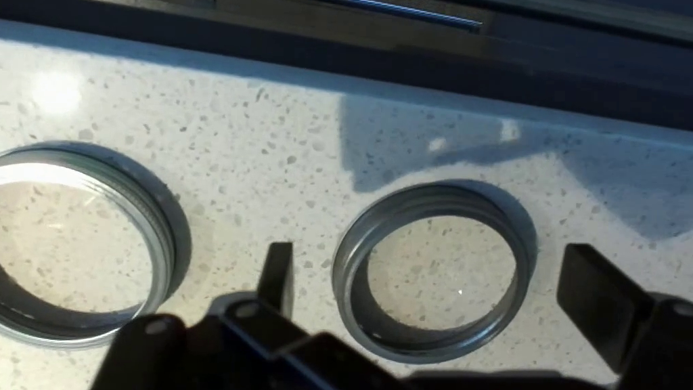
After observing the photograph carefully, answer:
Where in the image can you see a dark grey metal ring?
(438,204)

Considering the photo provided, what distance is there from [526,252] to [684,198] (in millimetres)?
80

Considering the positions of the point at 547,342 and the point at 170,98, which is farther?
the point at 547,342

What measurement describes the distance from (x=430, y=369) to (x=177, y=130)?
17.5 centimetres

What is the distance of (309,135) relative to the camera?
0.652 ft

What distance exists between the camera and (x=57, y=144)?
18.7cm

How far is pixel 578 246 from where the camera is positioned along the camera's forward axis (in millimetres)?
154

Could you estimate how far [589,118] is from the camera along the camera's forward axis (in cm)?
22.2

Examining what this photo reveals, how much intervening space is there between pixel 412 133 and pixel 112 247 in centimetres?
13.5

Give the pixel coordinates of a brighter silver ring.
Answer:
(49,172)

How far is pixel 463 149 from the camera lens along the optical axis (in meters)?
0.21

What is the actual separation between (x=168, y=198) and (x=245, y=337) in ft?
0.38

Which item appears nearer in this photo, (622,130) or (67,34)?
(67,34)

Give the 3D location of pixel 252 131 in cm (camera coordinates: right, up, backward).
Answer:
(-3.7, 2.5, -19.5)

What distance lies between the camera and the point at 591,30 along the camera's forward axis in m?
0.28

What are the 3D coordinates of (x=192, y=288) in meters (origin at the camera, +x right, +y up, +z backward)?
(-0.070, -0.042, -0.221)

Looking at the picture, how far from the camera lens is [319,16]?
0.746 ft

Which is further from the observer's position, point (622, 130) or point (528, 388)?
point (622, 130)

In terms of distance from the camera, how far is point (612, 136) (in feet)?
0.71
